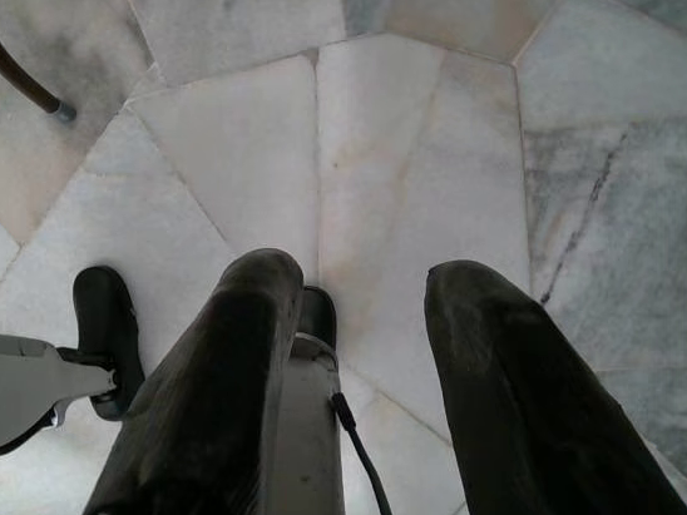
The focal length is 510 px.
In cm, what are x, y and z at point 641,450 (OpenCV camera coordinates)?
(3.6, 2.3, 6.2)

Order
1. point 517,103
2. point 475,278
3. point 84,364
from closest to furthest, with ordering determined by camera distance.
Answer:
point 475,278 → point 84,364 → point 517,103

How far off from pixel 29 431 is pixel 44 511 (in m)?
0.368

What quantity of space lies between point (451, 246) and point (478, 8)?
0.951 feet

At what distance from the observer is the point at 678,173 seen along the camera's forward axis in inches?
24.62

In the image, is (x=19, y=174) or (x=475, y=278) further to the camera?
(x=19, y=174)

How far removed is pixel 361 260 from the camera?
64.1 centimetres

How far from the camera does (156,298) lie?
657mm

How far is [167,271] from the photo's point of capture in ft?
2.140

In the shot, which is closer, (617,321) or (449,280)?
(449,280)

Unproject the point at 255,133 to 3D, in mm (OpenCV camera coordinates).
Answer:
(-111, -155, 626)

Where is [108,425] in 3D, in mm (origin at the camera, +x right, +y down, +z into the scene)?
(-312, 223, 665)

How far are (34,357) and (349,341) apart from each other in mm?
351

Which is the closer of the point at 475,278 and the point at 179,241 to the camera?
the point at 475,278

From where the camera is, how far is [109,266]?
25.85 inches

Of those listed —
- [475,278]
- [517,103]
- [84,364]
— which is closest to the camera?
[475,278]

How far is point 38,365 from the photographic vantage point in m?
0.429

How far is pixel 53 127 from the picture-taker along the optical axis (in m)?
0.628

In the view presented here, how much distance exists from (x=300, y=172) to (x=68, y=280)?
34.2 cm

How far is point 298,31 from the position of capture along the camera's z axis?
612 mm

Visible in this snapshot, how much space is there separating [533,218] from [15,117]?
2.198 ft

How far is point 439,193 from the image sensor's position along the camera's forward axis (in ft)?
2.071

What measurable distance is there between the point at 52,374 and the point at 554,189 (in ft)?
1.931
